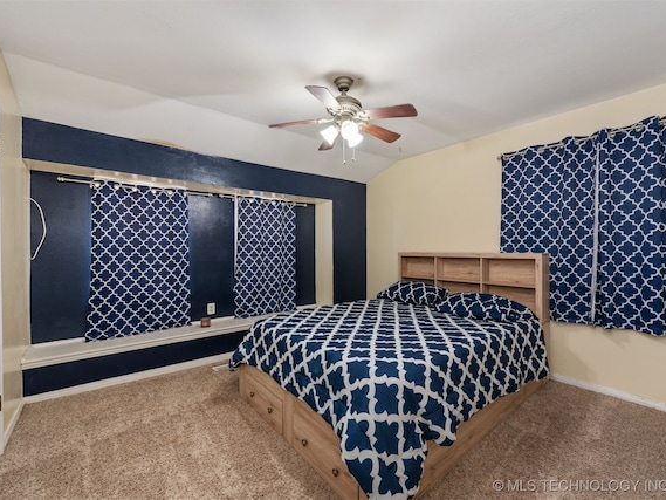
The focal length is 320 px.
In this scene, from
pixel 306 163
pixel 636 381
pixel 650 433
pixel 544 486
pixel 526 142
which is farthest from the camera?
pixel 306 163

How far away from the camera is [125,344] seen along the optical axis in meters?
2.91

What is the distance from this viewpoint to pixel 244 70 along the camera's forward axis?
2227mm

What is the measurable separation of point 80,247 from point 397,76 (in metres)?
3.22

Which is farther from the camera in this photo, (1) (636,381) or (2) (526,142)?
(2) (526,142)

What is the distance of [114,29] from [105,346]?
251 cm

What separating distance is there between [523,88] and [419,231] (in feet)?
6.25

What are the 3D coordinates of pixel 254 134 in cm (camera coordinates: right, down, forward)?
(-81, -120, 327)

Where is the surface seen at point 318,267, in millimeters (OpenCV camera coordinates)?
(-204, 254, 4582)

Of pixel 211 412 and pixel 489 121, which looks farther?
pixel 489 121

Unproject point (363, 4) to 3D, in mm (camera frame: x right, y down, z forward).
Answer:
(156, -1262, 1625)

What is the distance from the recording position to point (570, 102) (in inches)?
106

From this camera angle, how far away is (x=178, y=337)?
317 centimetres

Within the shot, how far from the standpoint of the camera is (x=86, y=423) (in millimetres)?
2258

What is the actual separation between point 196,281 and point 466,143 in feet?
11.3

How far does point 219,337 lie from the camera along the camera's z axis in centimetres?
349

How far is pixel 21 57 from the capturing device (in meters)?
2.08

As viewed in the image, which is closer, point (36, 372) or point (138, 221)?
point (36, 372)

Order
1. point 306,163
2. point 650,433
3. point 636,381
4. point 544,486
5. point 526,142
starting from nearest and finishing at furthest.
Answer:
point 544,486
point 650,433
point 636,381
point 526,142
point 306,163

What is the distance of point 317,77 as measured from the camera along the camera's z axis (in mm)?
2297

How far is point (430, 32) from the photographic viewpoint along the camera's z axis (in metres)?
1.82

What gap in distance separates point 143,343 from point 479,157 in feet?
12.8

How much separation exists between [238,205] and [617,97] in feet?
12.3
